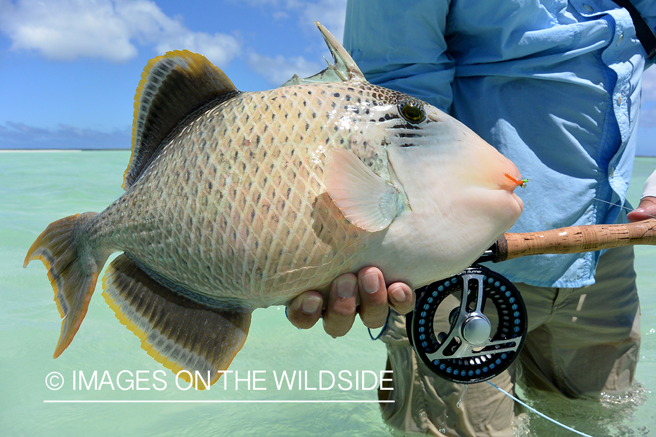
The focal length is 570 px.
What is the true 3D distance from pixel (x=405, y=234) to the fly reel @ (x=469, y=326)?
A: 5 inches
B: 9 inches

A

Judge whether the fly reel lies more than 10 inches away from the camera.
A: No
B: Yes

B

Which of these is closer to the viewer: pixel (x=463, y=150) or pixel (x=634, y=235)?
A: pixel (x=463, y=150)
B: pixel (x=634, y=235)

A

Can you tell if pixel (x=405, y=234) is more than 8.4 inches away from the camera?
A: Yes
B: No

A

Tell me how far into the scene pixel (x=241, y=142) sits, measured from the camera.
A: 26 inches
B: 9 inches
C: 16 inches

C

